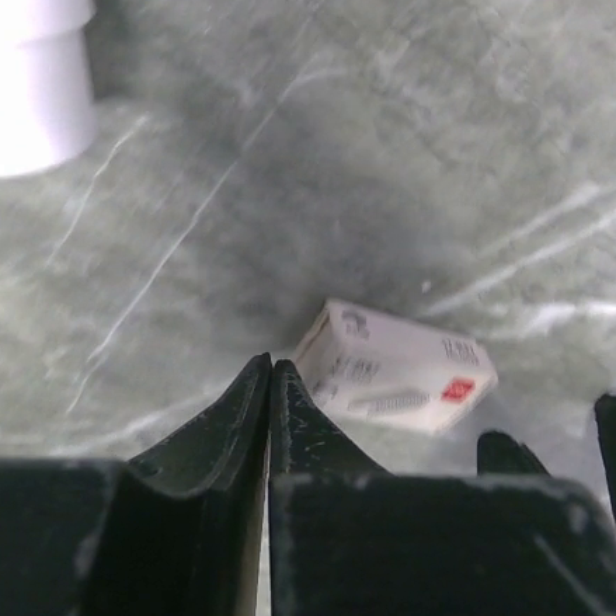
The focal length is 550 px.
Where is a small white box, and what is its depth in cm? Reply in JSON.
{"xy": [375, 368], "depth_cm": 14.9}
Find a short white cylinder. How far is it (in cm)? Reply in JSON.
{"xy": [7, 108], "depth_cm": 8.1}
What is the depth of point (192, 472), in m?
0.072
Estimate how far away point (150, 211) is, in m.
0.126
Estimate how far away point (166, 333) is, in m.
0.151
